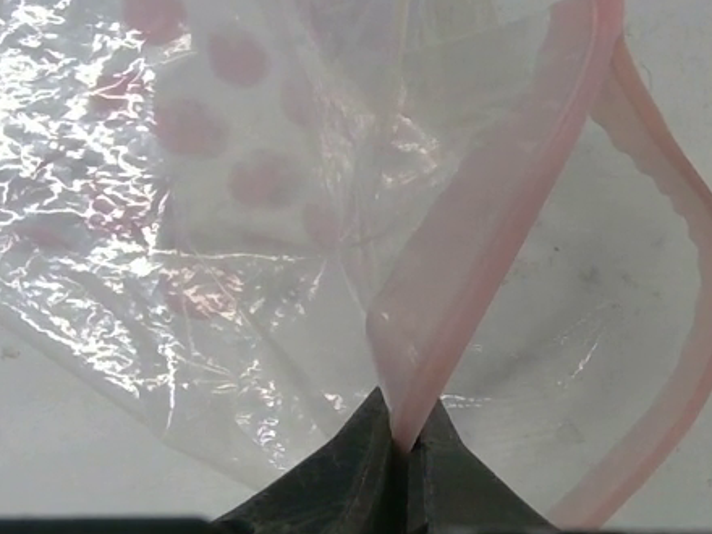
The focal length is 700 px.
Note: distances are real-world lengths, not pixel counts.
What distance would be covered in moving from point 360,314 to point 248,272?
0.053m

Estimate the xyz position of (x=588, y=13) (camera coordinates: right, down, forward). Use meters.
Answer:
(0.100, -0.108, 0.297)

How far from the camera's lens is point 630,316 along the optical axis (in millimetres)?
304

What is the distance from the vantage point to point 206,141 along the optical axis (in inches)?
12.54

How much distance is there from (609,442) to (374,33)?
210 mm

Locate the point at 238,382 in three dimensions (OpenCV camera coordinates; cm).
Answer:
(-5.3, 5.4, 32.7)

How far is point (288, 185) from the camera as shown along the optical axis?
317 mm

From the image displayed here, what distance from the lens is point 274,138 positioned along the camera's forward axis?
0.315m

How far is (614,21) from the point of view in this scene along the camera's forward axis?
29.5 centimetres

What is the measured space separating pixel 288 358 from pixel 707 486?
20.4cm

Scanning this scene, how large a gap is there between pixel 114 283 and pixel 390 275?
125 mm

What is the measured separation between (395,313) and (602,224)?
10.1cm

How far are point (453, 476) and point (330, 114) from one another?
0.242 m

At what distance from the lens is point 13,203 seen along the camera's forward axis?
332mm

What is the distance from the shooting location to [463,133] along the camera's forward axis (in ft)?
1.015

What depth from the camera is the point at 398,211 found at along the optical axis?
0.316 m

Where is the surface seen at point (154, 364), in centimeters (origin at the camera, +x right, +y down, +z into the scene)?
(-9.2, 4.6, 33.2)

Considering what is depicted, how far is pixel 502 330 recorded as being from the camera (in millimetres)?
312
